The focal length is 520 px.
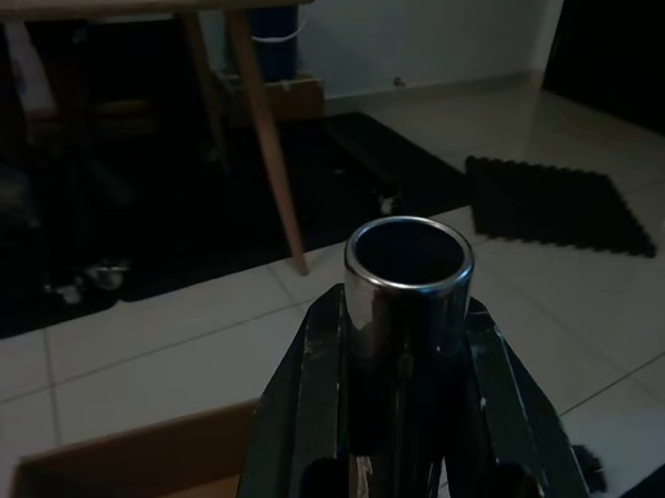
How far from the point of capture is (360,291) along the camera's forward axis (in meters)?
0.071

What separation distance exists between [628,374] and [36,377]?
1.108 m

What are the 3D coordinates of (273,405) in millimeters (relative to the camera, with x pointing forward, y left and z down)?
(69, 8, 21)

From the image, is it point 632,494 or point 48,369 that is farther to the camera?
point 48,369

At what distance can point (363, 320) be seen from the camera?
0.072m

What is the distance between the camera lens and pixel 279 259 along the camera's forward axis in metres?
1.227

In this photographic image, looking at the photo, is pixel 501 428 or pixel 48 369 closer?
pixel 501 428

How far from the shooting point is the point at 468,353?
7.6 cm

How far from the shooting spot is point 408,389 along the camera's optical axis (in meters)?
0.074

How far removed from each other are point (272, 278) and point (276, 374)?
1.102 m

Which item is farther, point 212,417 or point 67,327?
point 67,327

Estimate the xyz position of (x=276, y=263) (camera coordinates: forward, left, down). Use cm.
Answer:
(121.8, 13.4, 3.3)

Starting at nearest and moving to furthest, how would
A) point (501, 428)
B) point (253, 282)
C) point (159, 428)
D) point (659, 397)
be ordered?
point (501, 428) → point (159, 428) → point (659, 397) → point (253, 282)

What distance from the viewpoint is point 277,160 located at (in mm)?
1080

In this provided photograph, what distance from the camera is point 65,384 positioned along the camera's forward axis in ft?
3.051

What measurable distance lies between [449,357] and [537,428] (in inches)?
0.58

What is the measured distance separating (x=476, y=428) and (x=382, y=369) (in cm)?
1.5

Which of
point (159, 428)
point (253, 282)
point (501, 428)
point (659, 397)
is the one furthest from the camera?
point (253, 282)

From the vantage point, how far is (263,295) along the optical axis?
3.691 feet

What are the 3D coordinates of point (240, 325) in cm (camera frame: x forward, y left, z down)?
(104.9, 18.8, 15.6)

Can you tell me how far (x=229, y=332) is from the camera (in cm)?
103.5

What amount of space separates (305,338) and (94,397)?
37.84 inches

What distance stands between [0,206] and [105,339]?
0.498m
